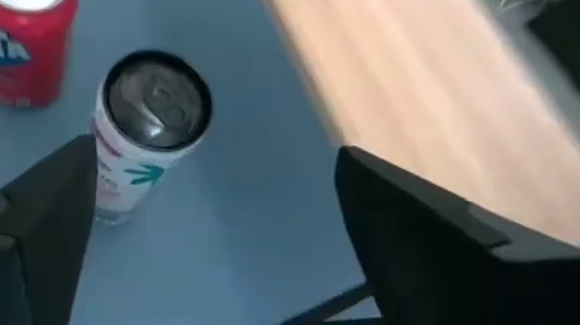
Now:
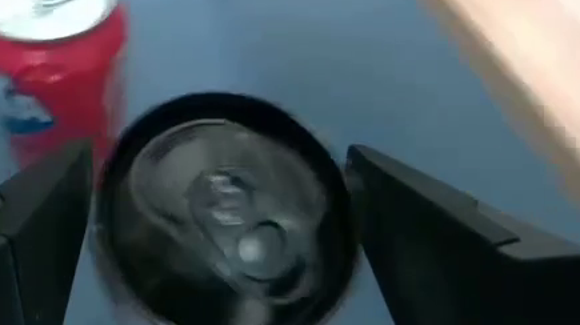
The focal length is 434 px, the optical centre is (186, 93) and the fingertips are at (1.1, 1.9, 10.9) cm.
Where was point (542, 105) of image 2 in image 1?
[318, 80]
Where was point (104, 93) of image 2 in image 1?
[65, 40]
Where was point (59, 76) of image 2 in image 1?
[40, 33]
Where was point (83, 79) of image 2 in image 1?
[54, 34]
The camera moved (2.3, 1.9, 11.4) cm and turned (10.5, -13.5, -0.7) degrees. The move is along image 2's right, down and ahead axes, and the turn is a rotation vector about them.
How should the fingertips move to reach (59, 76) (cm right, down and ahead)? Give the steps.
Same point in image 1: (40, 33)
Lens distortion: small
With the camera's turn undone = (40, 33) rotated by (-10.5, 13.5, 0.7) degrees = (149, 113)
Disparity in x = 149 - 59 = 90 px
Pixels from centre = 149 - 186 = -37 px
Depth = (focal length × move right - pixels from centre × move ahead) / disparity = (434 × 2.3 - (-37) × 11.4) / 90 = (998.2 - (-421.8)) / 90 = 1420 / 90 = 15.8 cm
Right of the camera = (x - centre x) × depth / focal length = (59 - 186) × 15.8 / 434 = -4.6 cm
Down from the camera = (y - centre y) × depth / focal length = (76 - 93) × 15.8 / 434 = -0.6 cm
From the fingertips = (right, down, depth) - fingertips = (-4.6, -0.6, 15.8) - (1.1, 1.9, 10.9) = (-5.7, -2.5, 4.9) cm
Between the fingers? no
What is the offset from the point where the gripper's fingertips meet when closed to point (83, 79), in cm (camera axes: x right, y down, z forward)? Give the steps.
Same point in image 1: (54, 34)
Lens distortion: small
With the camera's turn undone = (54, 34) rotated by (-10.5, 13.5, 0.7) degrees = (161, 114)
Disparity in x = 161 - 83 = 78 px
Pixels from centre = 161 - 186 = -25 px
Depth = (focal length × move right - pixels from centre × move ahead) / disparity = (434 × 2.3 - (-25) × 11.4) / 78 = (998.2 - (-285)) / 78 = 1283.2 / 78 = 16.5 cm
Right of the camera = (x - centre x) × depth / focal length = (83 - 186) × 16.5 / 434 = -3.9 cm
Down from the camera = (y - centre y) × depth / focal length = (79 - 93) × 16.5 / 434 = -0.5 cm
From the fingertips = (right, down, depth) - fingertips = (-3.9, -0.5, 16.5) - (1.1, 1.9, 10.9) = (-5.0, -2.4, 5.6) cm
Between the fingers? no
